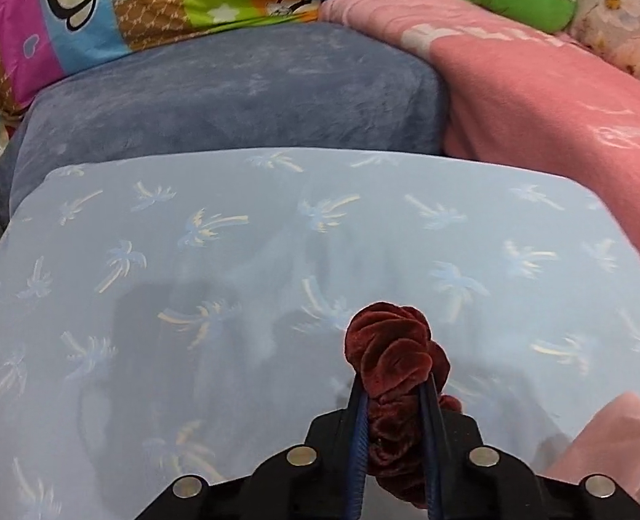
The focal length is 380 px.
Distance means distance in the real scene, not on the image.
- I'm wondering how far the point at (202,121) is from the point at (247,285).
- ~11.8 inches
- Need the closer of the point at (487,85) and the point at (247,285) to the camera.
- the point at (247,285)
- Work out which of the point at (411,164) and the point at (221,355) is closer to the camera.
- the point at (221,355)
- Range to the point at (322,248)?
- ~10.8 inches
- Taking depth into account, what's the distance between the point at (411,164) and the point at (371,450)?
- ~11.8 inches
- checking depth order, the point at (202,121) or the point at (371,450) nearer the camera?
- the point at (371,450)
